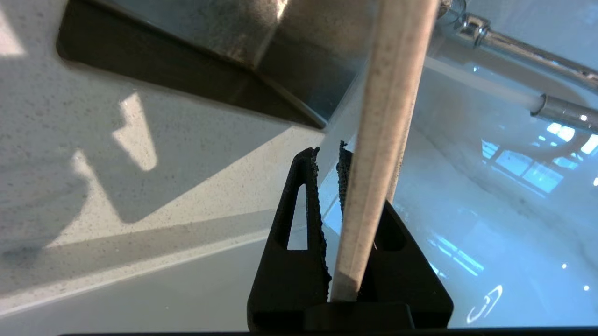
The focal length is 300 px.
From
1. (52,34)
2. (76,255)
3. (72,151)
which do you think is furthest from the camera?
(76,255)

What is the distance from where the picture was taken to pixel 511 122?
487mm

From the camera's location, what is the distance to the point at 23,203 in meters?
0.213

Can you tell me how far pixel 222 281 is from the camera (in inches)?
13.78

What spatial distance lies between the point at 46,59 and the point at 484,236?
599 mm

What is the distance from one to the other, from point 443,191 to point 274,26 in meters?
0.432

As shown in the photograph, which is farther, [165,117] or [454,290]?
[454,290]

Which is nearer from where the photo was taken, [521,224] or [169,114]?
[169,114]

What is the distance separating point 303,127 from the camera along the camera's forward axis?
442mm

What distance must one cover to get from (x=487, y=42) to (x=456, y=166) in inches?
8.02

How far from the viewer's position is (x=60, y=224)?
0.797 ft

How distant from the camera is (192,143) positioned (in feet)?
0.978

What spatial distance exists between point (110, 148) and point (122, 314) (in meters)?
0.141

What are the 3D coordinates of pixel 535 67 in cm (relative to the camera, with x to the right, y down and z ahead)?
(35.4, -15.2, 44.4)

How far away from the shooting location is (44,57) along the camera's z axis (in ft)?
0.579

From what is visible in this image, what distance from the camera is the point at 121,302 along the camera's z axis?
0.859 ft

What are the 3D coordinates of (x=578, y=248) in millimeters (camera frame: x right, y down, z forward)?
(429, 121, 455)

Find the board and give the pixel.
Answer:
(381,140)
